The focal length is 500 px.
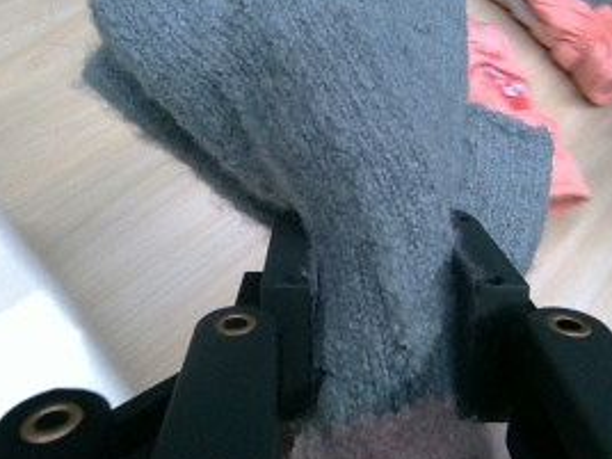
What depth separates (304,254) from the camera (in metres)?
0.088

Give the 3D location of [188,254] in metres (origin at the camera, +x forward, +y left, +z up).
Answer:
(0.306, 0.071, -0.015)

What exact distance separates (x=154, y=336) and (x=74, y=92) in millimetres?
177

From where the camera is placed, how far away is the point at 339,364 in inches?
3.24

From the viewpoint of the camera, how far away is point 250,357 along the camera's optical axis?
66mm

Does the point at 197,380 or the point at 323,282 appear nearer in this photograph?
the point at 197,380

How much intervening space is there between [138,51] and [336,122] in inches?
1.58

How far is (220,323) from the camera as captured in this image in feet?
0.243

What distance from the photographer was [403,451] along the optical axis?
7.9 centimetres

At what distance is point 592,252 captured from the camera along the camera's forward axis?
356 millimetres

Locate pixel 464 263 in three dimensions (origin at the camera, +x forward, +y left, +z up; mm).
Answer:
(82, -27, -6)

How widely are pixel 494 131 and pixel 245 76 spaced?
0.088 m

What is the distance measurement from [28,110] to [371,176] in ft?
1.038

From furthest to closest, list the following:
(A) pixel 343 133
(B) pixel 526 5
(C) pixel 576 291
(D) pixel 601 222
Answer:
(B) pixel 526 5, (D) pixel 601 222, (C) pixel 576 291, (A) pixel 343 133

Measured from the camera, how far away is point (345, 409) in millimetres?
81

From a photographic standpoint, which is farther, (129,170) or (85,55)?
(85,55)

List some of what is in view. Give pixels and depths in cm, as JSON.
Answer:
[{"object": "grey knit glove", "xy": [348, 113], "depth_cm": 8.6}]

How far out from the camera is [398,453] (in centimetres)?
7.9
